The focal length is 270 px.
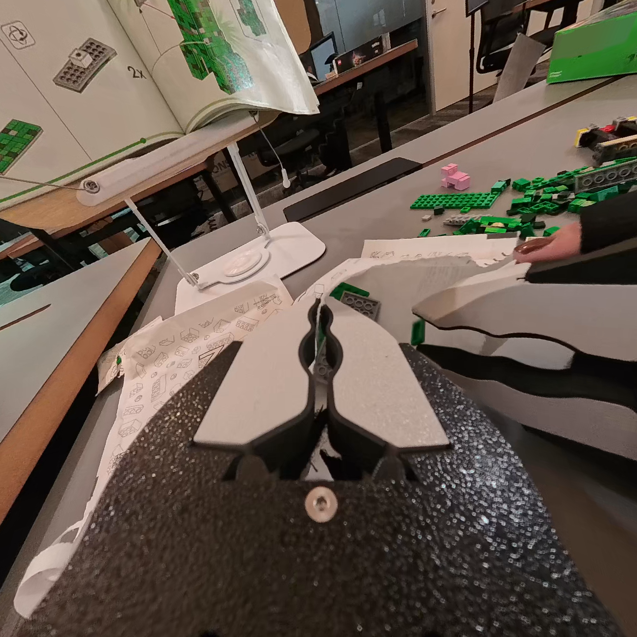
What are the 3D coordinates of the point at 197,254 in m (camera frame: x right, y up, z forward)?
(-0.236, 0.124, 0.522)

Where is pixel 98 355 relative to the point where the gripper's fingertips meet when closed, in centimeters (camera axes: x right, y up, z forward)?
(-26.8, -5.4, 18.1)

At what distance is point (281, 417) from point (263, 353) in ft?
0.09

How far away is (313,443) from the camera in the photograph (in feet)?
0.55

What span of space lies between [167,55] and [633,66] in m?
0.68

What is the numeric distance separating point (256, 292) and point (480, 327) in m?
0.25

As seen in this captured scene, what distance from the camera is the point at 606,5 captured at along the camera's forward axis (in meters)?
3.01

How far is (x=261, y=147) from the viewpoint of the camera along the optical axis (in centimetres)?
145.5

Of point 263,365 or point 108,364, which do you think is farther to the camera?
point 108,364

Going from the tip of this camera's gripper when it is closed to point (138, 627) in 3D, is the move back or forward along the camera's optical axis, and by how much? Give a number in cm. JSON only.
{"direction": "back", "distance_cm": 10.7}

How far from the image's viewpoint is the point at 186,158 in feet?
0.94

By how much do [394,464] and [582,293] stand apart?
8.3cm

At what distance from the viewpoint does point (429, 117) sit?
3.46 meters

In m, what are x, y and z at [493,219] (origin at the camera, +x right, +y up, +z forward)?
(0.166, 0.094, 0.254)

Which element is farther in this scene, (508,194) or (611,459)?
(508,194)

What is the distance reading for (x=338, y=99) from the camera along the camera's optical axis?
140.5 centimetres

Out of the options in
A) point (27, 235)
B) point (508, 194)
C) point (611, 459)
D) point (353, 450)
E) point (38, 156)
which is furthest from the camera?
point (27, 235)

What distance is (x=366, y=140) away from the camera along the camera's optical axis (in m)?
3.66

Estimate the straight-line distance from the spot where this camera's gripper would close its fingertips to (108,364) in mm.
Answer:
320

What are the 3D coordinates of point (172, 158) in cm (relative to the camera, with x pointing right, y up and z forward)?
(-15.1, 16.5, 27.6)

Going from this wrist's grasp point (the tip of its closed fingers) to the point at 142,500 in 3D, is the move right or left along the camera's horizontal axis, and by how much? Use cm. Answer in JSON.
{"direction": "left", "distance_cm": 3.6}

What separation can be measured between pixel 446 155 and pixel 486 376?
475 mm

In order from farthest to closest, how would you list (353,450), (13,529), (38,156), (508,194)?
(508,194)
(38,156)
(13,529)
(353,450)

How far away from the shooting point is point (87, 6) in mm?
234

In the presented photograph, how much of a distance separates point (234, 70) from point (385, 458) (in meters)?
0.36

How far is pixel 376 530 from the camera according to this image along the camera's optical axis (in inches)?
1.82

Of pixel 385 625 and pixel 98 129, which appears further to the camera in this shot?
pixel 98 129
